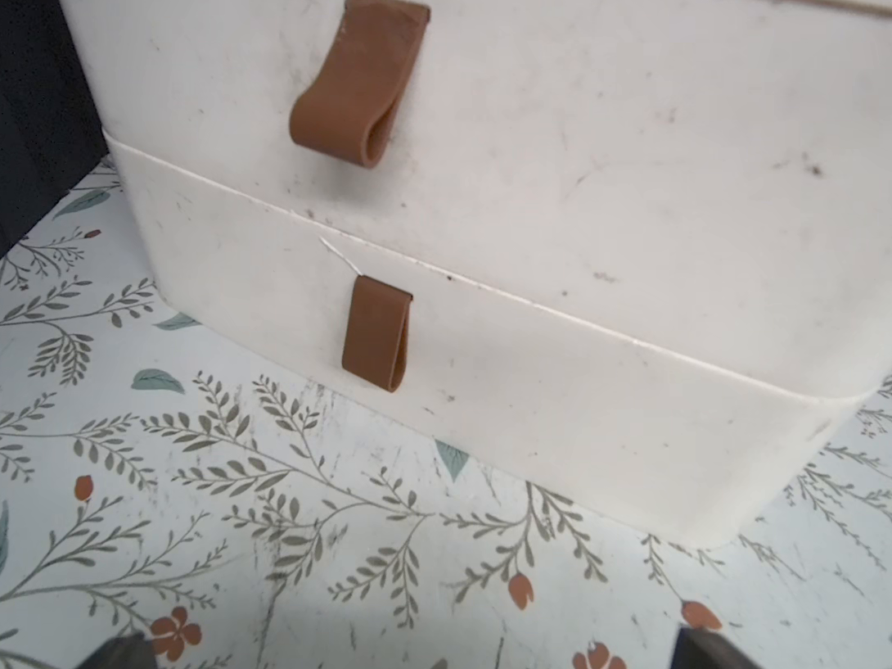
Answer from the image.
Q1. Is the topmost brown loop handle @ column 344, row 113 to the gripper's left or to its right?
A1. left

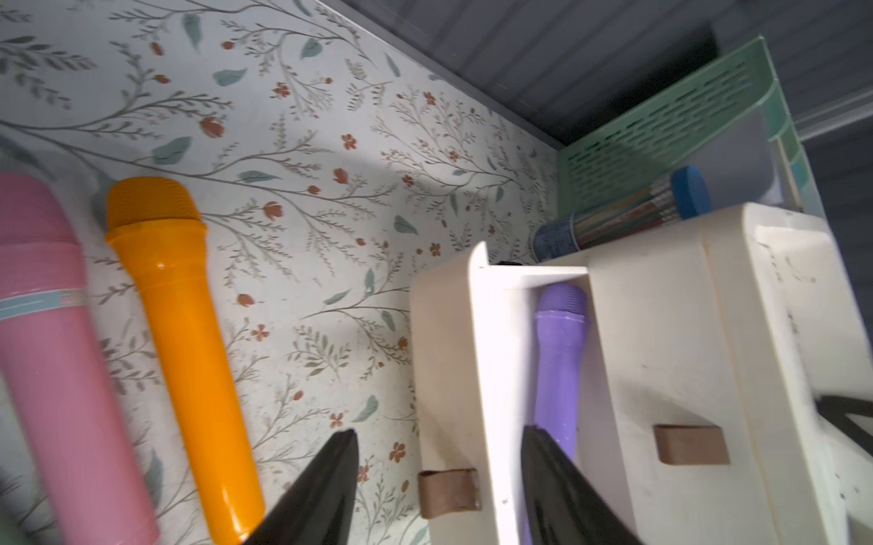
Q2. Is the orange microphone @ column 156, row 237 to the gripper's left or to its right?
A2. left

